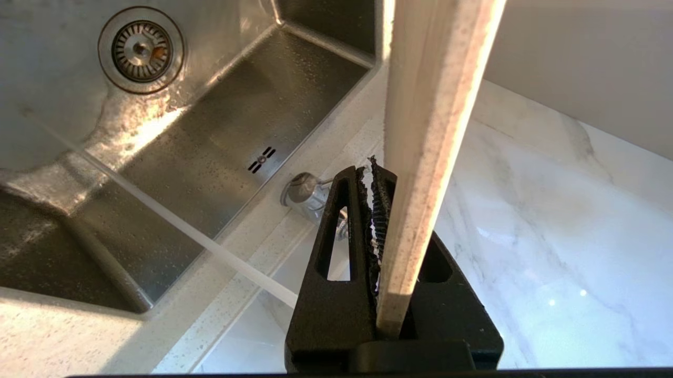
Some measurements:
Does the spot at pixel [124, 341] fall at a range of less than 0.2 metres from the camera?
No

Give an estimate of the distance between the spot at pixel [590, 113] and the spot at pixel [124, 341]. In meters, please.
0.904 metres

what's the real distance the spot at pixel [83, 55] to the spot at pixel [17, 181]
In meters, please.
0.188 metres

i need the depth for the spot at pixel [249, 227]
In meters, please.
0.515 metres

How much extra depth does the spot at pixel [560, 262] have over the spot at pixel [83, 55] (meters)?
0.177 metres

